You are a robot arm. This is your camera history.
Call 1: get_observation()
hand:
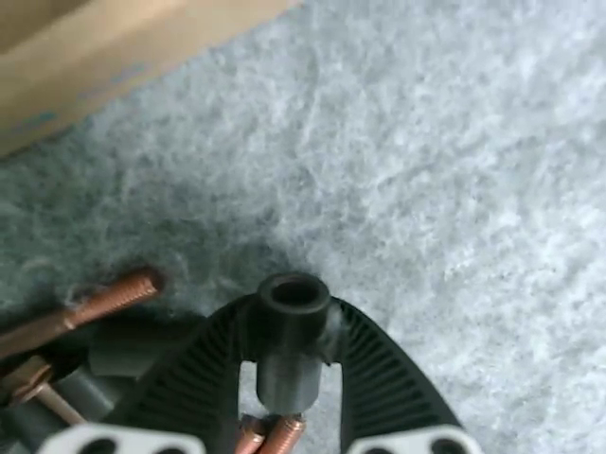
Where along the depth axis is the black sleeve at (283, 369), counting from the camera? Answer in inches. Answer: 4.3 inches
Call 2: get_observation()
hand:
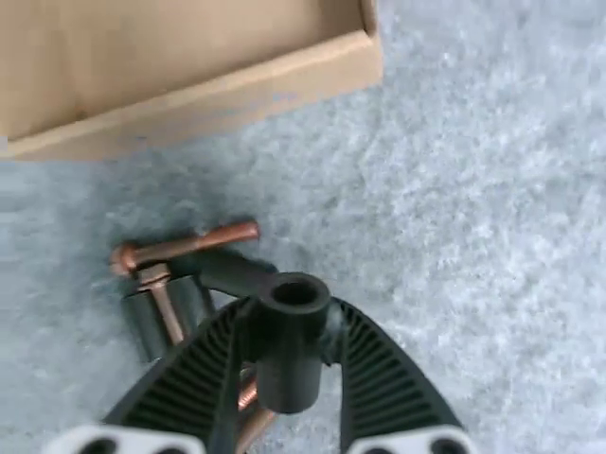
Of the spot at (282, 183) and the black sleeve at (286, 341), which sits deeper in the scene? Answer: the spot at (282, 183)
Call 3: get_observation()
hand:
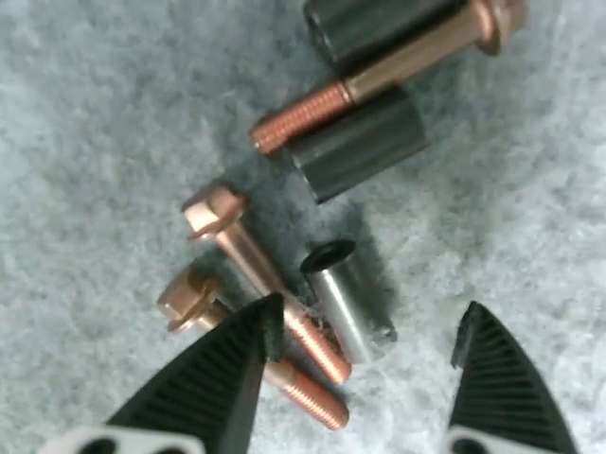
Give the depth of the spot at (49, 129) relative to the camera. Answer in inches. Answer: 4.4 inches
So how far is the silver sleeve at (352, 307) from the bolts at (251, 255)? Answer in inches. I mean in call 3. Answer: 1.3 inches
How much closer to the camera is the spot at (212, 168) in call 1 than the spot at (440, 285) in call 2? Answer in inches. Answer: 2.7 inches
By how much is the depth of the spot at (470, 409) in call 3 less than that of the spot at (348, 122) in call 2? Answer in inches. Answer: 4.0 inches
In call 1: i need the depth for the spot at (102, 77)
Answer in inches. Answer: 3.3 inches
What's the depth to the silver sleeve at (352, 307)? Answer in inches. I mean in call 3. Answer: 4.8 inches
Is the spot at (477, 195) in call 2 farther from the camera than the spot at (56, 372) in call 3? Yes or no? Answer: yes
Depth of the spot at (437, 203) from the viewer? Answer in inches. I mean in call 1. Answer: 4.5 inches
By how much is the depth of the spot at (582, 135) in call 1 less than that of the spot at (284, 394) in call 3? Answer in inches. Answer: 1.2 inches
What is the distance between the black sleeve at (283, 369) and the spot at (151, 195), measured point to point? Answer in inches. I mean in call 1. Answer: 2.4 inches
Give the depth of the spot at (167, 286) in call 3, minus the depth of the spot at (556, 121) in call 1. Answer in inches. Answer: 0.8 inches
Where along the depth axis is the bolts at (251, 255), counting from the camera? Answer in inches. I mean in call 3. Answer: 4.8 inches
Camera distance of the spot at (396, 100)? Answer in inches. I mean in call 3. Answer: 4.2 inches
